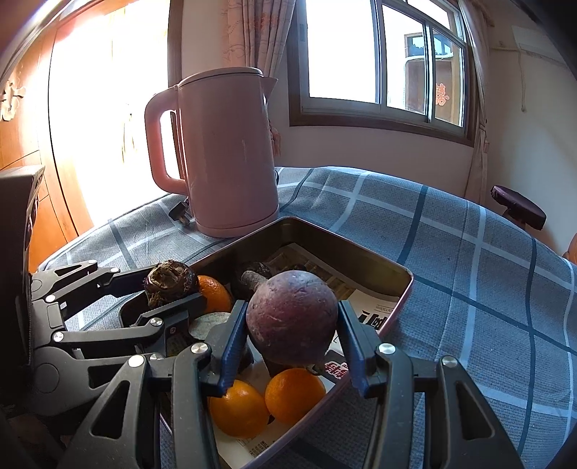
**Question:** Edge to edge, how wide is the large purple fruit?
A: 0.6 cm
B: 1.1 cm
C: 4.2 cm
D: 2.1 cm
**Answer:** C: 4.2 cm

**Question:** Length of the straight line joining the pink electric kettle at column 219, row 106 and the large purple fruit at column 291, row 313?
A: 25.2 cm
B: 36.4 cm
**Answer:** A: 25.2 cm

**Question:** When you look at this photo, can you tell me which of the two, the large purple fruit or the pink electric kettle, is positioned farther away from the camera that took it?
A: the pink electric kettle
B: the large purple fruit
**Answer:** A: the pink electric kettle

